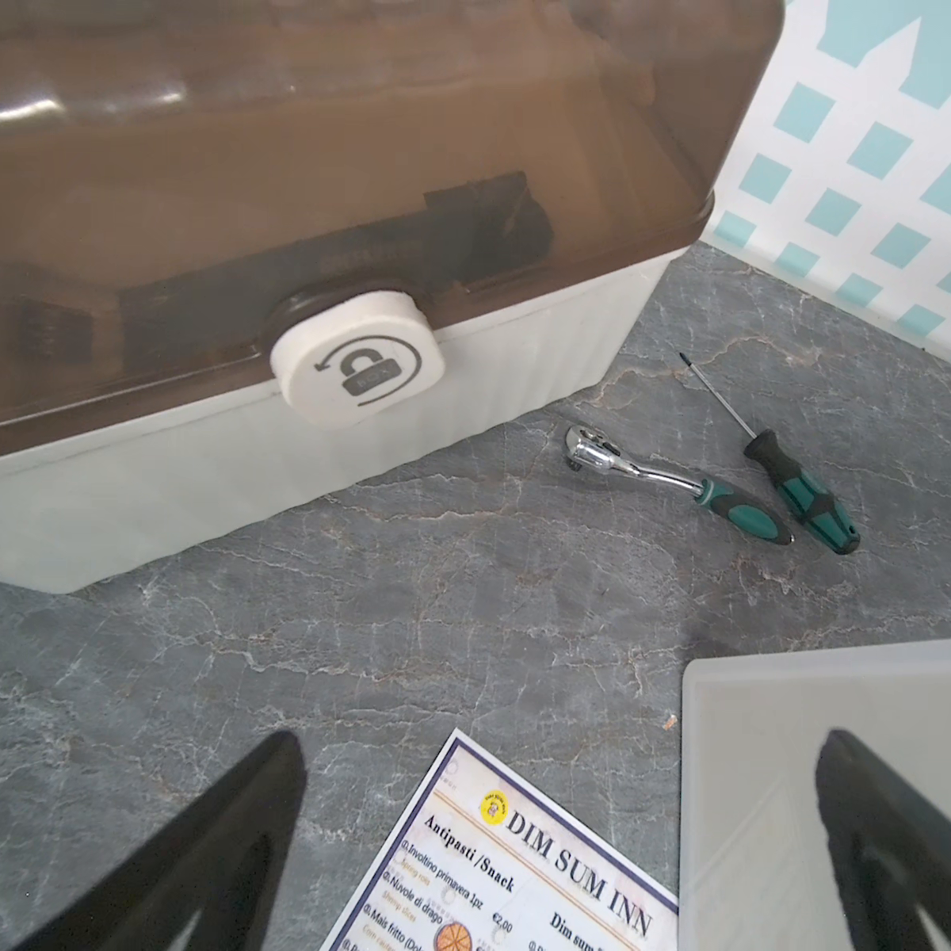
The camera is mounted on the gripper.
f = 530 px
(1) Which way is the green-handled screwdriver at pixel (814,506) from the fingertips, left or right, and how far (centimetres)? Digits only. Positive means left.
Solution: -16.2
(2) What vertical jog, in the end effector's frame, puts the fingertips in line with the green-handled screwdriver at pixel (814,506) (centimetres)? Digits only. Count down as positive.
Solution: 8.5
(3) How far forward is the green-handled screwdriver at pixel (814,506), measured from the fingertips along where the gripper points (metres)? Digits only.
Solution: 0.221
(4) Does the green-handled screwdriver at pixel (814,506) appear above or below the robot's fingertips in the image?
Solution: above
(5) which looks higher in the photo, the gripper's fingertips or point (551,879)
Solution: the gripper's fingertips
